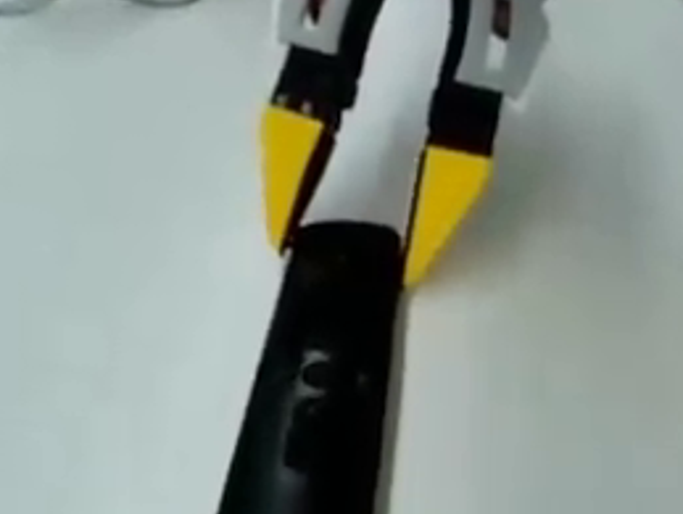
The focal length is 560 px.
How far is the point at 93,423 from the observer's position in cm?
15.6

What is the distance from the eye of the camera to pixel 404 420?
15.7cm

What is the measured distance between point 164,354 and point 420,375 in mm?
83

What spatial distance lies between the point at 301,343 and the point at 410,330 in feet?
0.134

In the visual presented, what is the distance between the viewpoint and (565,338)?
0.582ft

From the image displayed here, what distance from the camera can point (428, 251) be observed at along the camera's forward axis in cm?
18.4

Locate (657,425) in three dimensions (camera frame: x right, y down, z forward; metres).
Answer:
(0.101, 0.051, 0.151)

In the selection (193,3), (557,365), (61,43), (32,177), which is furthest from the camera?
(193,3)

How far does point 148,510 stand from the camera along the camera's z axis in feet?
0.447

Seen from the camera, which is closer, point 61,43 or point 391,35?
point 391,35

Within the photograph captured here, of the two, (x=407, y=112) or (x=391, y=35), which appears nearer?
(x=407, y=112)

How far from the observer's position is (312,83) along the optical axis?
0.581 feet

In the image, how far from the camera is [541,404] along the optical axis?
159 mm

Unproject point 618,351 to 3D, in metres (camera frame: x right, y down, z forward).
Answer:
(0.095, 0.031, 0.173)

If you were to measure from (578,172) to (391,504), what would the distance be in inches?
7.20

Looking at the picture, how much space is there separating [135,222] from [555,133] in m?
0.212

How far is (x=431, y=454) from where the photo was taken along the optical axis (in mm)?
149
